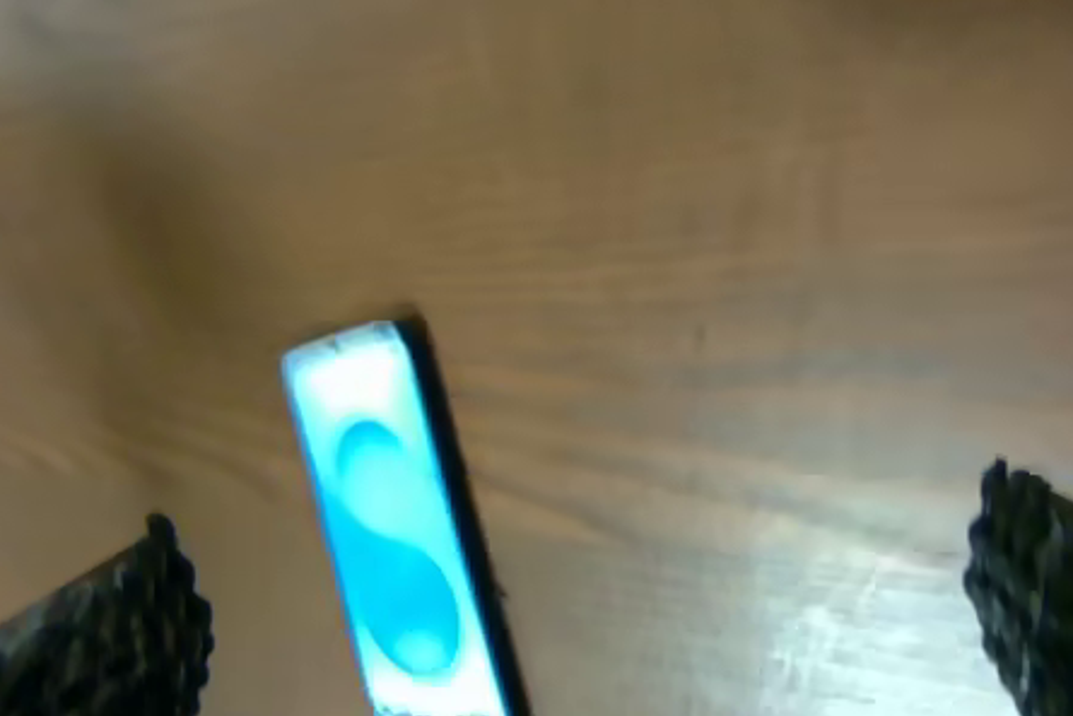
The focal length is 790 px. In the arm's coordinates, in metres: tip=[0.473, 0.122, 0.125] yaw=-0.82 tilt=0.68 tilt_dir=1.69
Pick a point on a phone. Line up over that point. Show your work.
Phone: at (365, 386)
Going straight down, the gripper lands at: (837, 399)
Offset right in the picture ≈ -0.167 m
Offset up in the picture ≈ -0.012 m
Picture right, in the arm's axes = (cos(yaw), sin(yaw)) = (cos(-0.82), sin(-0.82)) = (0.682, -0.731)
Picture up, in the arm's axes = (-sin(yaw), cos(yaw)) = (0.731, 0.682)
Move = offset right × picture right + offset up × picture up = -0.167 × (0.682, -0.731) + (-0.012) × (0.731, 0.682) = (-0.123, 0.114) m
Goal = tip + move = (0.473, 0.122) + (-0.123, 0.114) = (0.350, 0.236) m
Length of the move = √((-0.123)² + 0.114²) = 0.168 m
Lined up before the move (within 0.02 m)? 0.168 ≥ 0.02, so no
